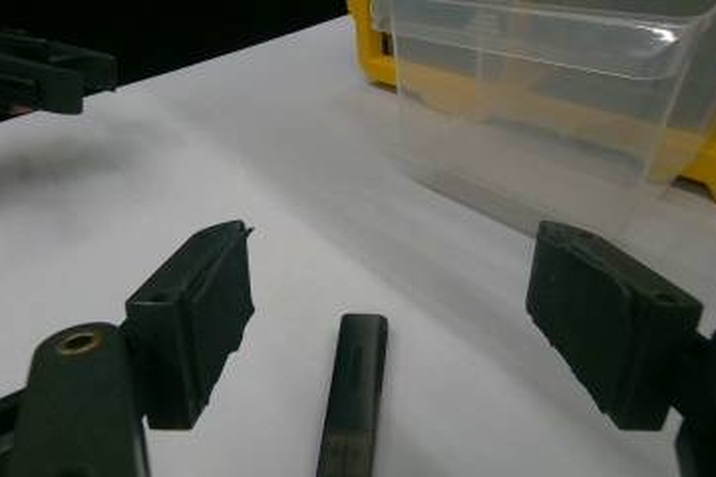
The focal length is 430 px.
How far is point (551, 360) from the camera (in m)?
0.155
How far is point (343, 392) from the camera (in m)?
0.142
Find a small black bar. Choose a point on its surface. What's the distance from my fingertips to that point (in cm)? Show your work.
Where the fingertips would meet: pixel (389, 263), depth ≈ 11.2 cm
Small black bar: pixel (355, 396), depth ≈ 14.0 cm
Ahead = object depth − fingertip depth = 14.0 − 11.2 = 2.8 cm
Right of the fingertips ≈ -0.9 cm
Down from the fingertips ≈ 4.5 cm
Straight-line distance = √(ahead² + right² + down²) = √(2.8² + (-0.9)² + 4.5²) = 5.4 cm
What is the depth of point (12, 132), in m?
0.357
